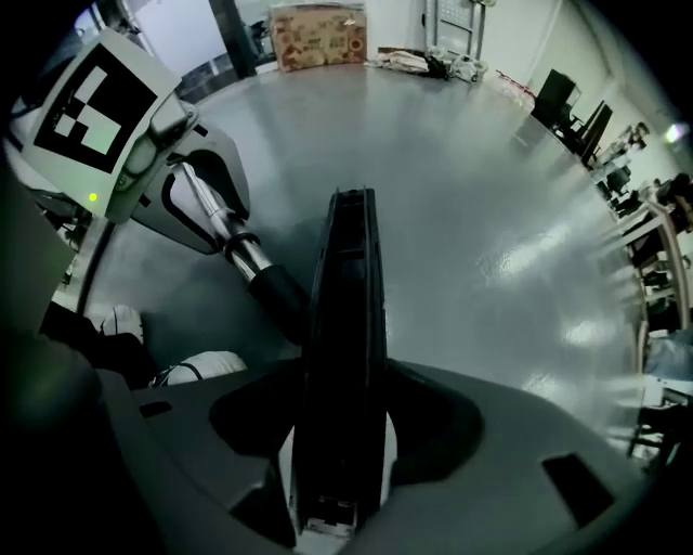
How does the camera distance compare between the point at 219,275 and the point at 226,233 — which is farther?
the point at 219,275

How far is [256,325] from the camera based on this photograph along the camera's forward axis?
0.172 meters

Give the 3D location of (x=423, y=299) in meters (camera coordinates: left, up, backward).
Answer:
(-0.086, -0.021, -0.170)

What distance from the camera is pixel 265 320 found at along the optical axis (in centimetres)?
17.4

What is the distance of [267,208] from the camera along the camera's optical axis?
21.2 centimetres

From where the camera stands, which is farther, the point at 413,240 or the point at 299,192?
the point at 299,192

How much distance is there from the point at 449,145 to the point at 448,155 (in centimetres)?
4.7

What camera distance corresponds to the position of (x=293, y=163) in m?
0.239

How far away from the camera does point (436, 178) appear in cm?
22.0

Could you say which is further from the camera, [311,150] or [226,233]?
[311,150]

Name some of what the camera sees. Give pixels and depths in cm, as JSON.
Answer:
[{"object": "dark collar", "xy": [279, 298], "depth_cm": 14.1}]

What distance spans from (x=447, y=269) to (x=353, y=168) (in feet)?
0.661

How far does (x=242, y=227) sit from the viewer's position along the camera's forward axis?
0.158m

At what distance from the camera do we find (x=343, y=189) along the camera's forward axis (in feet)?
0.705

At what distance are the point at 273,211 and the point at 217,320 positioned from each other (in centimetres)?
16.2

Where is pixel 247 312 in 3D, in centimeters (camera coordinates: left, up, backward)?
(11.6, -3.8, -17.6)

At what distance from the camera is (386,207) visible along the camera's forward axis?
0.204 m

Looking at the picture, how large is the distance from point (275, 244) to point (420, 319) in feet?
0.625
